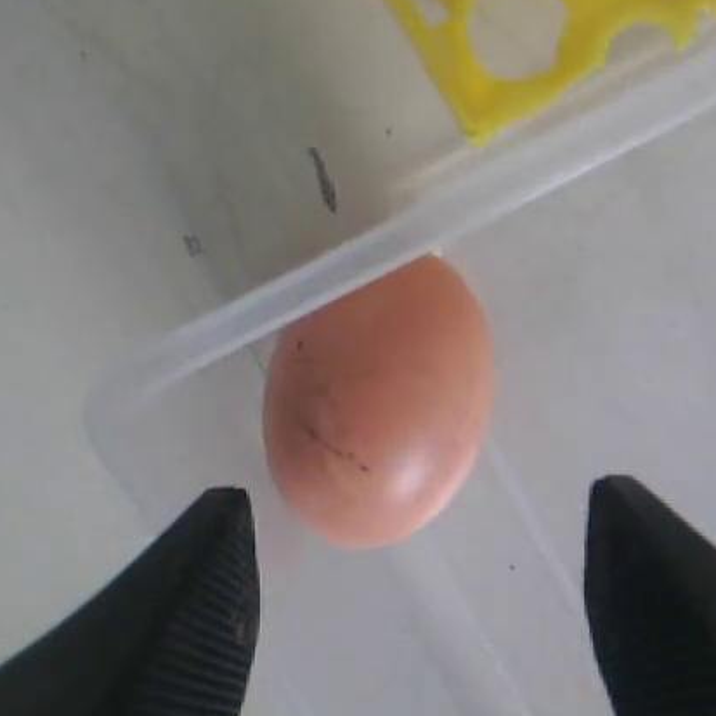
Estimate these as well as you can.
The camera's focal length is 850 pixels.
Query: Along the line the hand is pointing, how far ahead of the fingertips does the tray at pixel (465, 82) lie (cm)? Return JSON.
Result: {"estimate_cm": 4.0}
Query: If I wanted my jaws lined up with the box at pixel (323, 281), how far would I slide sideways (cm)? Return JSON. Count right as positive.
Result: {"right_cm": -1.9}
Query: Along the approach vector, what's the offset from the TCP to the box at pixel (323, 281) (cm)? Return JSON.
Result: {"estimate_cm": 7.2}
